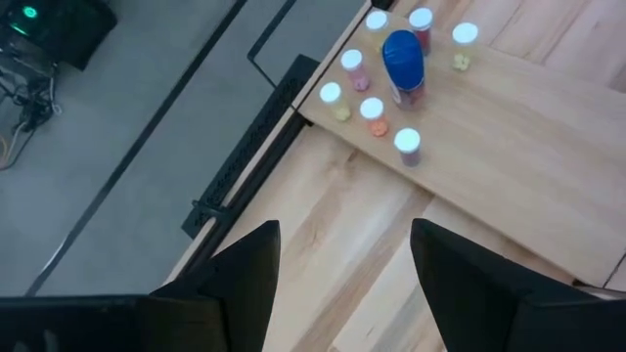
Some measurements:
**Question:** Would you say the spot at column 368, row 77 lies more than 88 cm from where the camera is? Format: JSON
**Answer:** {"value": false}

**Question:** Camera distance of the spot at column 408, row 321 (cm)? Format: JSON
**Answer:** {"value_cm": 38.6}

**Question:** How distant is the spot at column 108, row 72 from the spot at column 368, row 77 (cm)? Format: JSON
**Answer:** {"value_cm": 234.4}

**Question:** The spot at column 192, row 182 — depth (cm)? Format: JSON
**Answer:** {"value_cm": 166.0}

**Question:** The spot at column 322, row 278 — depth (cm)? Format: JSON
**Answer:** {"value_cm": 43.6}

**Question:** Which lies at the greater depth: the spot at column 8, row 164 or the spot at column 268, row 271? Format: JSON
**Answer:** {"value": "spot at column 8, row 164"}

